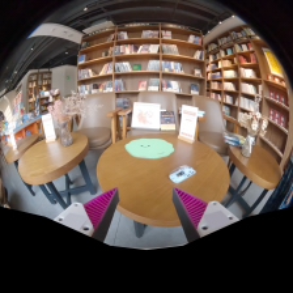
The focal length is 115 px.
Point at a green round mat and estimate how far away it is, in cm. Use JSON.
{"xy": [149, 148], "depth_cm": 59.7}
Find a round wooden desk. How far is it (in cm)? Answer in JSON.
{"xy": [131, 183], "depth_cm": 37.2}
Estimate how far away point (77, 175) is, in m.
1.095
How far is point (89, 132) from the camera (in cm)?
110.1
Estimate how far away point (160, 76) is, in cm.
181.3
